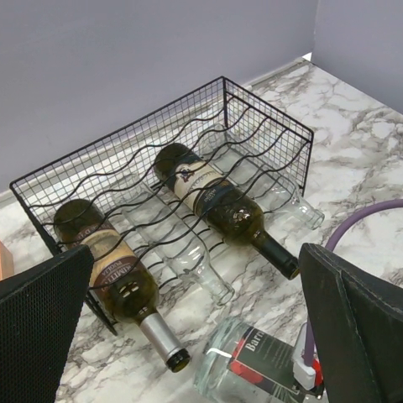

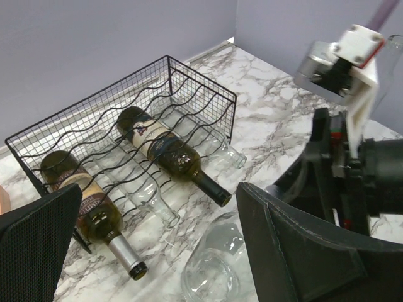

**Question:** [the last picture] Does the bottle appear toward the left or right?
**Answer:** left

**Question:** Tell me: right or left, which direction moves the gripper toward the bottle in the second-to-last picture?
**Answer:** left

